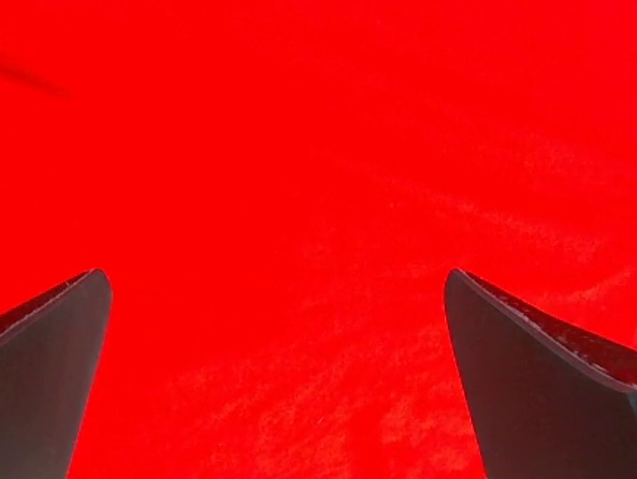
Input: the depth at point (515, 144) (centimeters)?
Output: 30.8 centimeters.
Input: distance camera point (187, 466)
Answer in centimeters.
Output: 24.7 centimeters.
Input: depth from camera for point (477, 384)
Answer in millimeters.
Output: 130 millimeters.
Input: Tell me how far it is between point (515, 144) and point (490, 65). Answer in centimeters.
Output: 4.3 centimeters.
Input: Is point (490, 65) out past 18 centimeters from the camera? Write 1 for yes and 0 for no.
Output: 1
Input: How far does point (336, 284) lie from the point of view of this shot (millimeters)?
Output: 268 millimeters.
